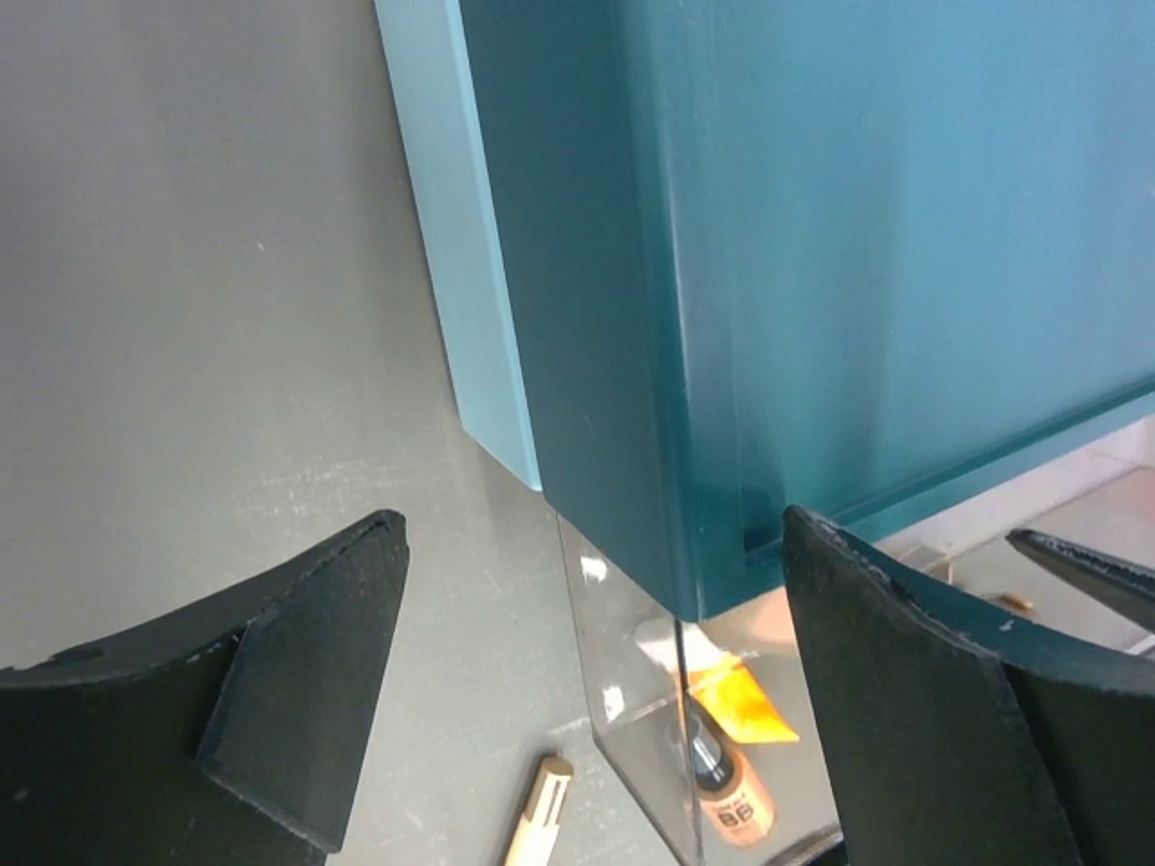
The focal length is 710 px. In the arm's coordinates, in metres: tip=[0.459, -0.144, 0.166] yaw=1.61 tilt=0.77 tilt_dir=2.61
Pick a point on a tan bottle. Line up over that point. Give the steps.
Tan bottle: at (735, 801)
Where the gripper would land: (425, 405)
Error right in the image ≈ 0.147 m
Error up in the image ≈ -0.228 m
Image right, in the arm's axes = (cos(yaw), sin(yaw)) = (cos(1.61), sin(1.61)) = (-0.039, 0.999)
Image up, in the arm's axes = (-sin(yaw), cos(yaw)) = (-0.999, -0.039)
Move = error right · image right + error up · image up = 0.147 · (-0.039, 0.999) + (-0.228) · (-0.999, -0.039) = (0.222, 0.156) m
Goal = tip + move = (0.459, -0.144) + (0.222, 0.156) = (0.681, 0.012) m
Length of the move = √(0.222² + 0.156²) = 0.271 m
Already lined up (within 0.02 m)? 0.271 ≥ 0.02, so no
